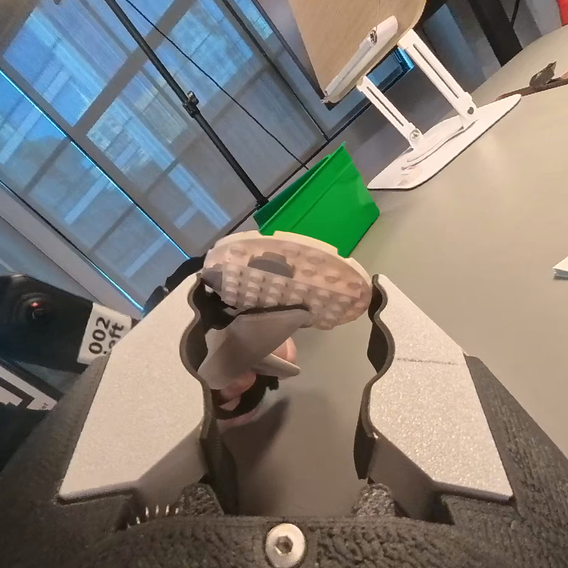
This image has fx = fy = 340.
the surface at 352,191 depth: 17.5 in
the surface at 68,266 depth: 123.2 in
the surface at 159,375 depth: 3.3 in
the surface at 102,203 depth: 119.3 in
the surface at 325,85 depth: 25.0 in
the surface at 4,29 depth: 102.7 in
